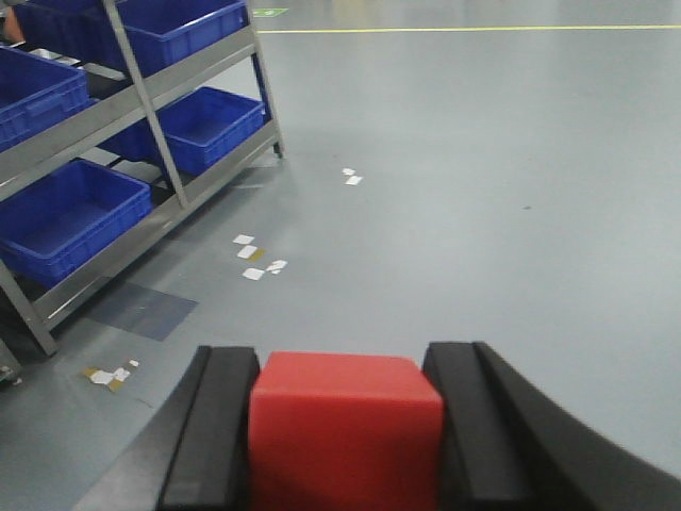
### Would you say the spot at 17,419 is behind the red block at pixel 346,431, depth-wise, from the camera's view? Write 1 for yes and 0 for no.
1

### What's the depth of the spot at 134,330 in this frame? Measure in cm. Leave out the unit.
158.0

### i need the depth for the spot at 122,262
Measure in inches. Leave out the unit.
64.3

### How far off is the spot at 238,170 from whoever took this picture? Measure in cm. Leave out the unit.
211.8

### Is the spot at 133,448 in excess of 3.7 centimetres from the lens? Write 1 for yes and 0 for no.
1

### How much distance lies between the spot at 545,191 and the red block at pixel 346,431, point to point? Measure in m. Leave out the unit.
1.969

